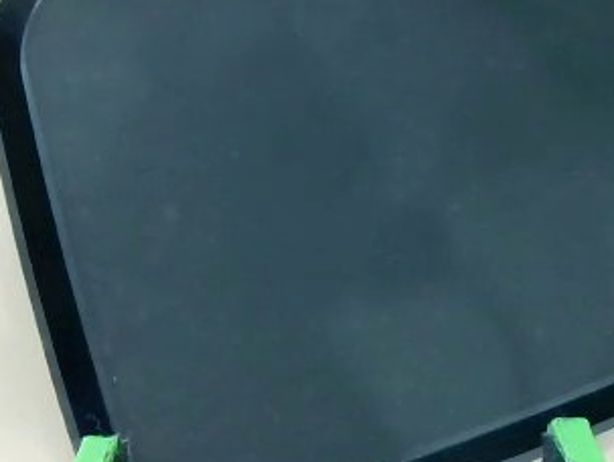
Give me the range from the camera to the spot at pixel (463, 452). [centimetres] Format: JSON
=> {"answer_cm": 26.7}
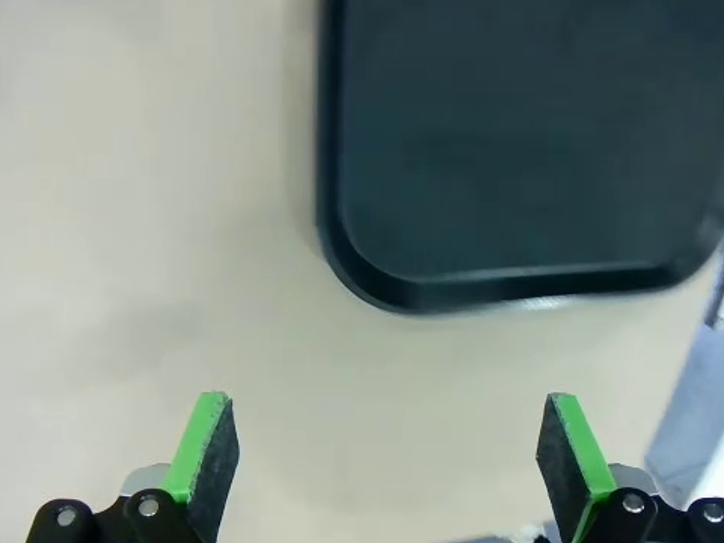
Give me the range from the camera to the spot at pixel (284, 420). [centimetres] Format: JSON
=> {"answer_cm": 30.7}
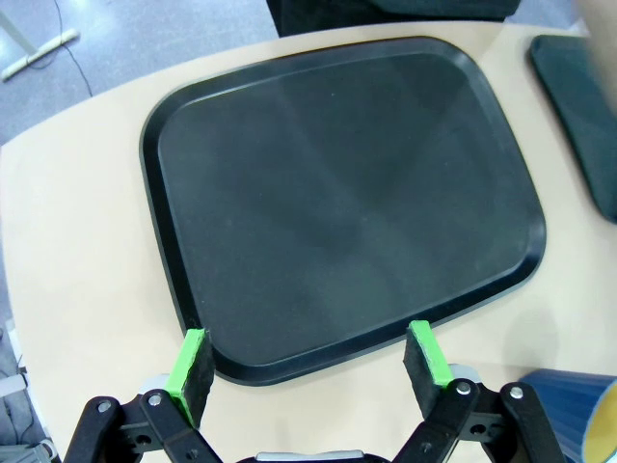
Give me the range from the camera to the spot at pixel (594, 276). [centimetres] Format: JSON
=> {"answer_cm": 30.3}
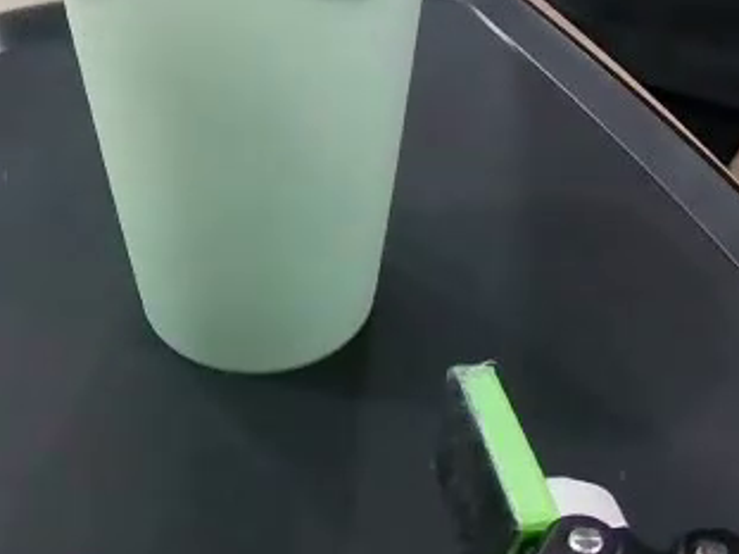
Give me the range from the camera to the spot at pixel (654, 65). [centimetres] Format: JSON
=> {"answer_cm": 38.6}
